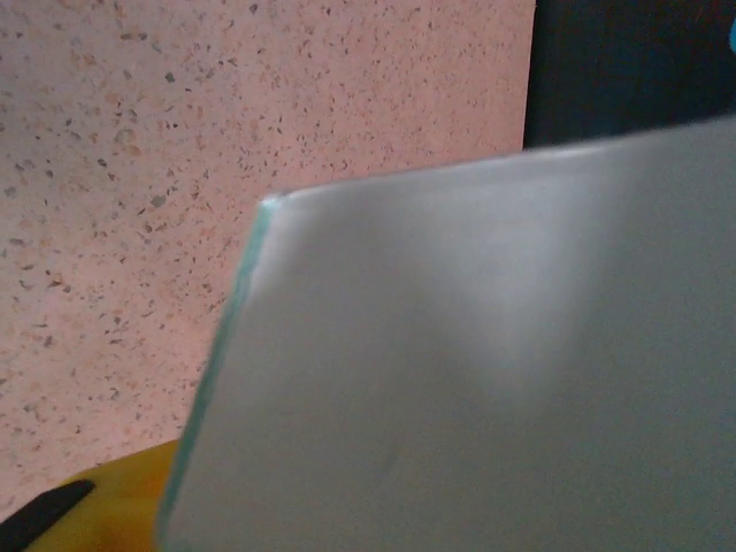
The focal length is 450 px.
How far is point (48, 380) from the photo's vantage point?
0.139 metres

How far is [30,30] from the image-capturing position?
0.105 metres

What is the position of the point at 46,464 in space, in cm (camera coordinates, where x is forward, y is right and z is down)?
(14.9, -10.8, 6.4)

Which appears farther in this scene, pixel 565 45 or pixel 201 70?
pixel 565 45

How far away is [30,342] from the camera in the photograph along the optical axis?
13.0 centimetres

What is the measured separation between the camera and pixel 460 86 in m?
0.311

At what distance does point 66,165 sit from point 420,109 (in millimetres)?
205

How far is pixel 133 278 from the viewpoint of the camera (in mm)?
152

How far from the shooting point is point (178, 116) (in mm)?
144

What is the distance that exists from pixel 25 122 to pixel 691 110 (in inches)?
19.21

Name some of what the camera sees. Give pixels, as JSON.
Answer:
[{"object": "close pale blue-white card box", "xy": [483, 368]}]

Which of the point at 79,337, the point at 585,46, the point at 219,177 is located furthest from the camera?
the point at 585,46

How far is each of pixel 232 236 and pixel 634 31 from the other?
1.279ft

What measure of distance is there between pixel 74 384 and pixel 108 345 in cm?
1.6

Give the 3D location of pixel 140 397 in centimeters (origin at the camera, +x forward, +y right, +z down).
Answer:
(17.3, -8.8, 4.7)

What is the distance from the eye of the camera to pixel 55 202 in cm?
12.3

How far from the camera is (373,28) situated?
0.684 ft
